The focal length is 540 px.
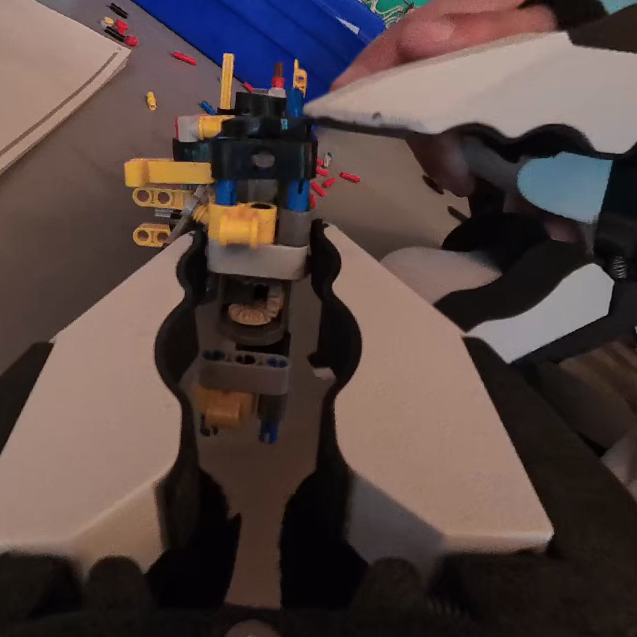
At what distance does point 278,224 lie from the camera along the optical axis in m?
0.119

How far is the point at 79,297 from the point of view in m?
0.228

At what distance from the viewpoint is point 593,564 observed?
0.220 feet

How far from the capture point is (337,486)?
0.079 metres

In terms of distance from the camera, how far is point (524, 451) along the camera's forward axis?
0.259 ft

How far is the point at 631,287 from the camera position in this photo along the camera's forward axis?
0.185 meters
